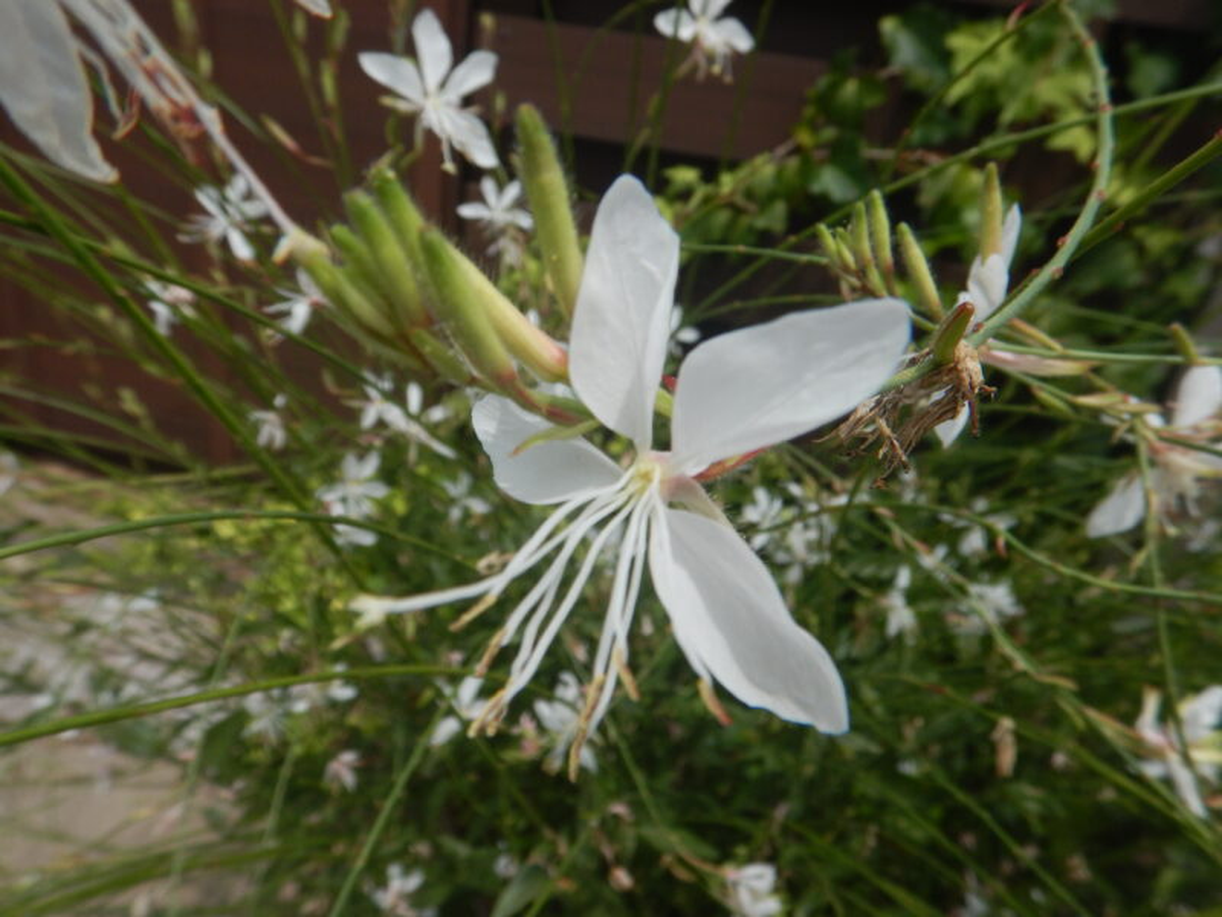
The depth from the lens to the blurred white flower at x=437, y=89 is 17.0 centimetres.
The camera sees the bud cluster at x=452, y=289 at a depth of 7.2 centimetres.
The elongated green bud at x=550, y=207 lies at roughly 8.0 centimetres from the camera.
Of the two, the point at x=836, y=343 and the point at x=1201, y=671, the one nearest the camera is the point at x=836, y=343.
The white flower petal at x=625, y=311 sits 8.0 centimetres from the camera.
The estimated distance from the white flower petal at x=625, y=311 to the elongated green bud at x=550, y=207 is 0.9 centimetres.
